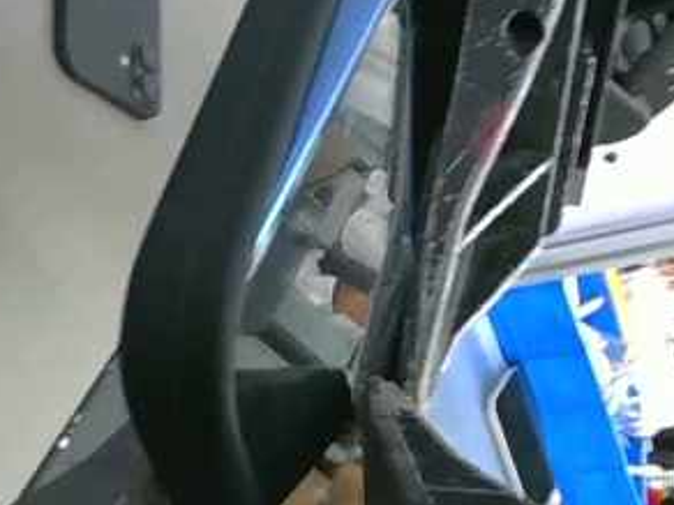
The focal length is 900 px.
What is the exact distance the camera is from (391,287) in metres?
0.17

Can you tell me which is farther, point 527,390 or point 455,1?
point 527,390

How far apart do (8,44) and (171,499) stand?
32.3 cm

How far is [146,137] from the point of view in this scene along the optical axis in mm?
450

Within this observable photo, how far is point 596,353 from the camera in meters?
0.97

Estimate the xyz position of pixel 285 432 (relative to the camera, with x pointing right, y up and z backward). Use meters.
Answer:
(-0.008, -0.027, -0.133)

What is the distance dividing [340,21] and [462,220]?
7.8 centimetres

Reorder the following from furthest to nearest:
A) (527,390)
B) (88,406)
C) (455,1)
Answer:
(527,390), (88,406), (455,1)

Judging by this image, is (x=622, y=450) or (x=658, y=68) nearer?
(x=658, y=68)

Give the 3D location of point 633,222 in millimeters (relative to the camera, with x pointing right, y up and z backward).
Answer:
(257, 25, -807)

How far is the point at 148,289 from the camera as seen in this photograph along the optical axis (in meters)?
0.09

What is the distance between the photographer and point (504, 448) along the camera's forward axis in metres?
0.86

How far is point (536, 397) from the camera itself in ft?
3.15

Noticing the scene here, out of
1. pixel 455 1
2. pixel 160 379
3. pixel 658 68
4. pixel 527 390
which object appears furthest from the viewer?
pixel 527 390

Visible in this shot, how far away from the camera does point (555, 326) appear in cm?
91.8

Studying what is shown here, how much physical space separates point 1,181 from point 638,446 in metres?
0.92

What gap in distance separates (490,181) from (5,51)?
247 mm

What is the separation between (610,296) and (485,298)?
36.59 inches

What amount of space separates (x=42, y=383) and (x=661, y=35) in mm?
258

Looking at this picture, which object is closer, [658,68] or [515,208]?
[515,208]

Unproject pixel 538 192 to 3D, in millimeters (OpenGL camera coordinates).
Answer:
(47, 14, -216)

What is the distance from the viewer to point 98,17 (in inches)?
16.72

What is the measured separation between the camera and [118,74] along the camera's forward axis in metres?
0.43
